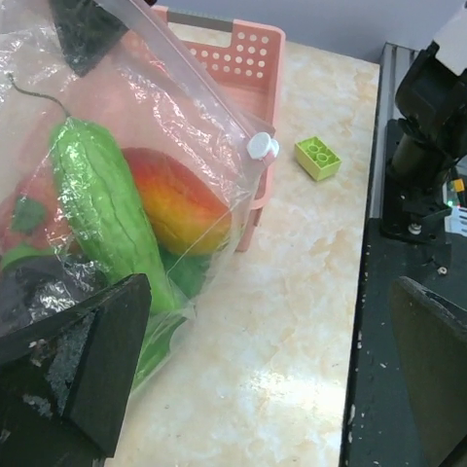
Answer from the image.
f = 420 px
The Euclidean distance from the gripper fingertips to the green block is 34.4 cm.
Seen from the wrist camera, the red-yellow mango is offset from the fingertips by 5.3 cm to the left.
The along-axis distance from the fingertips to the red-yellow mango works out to 9.1 cm.
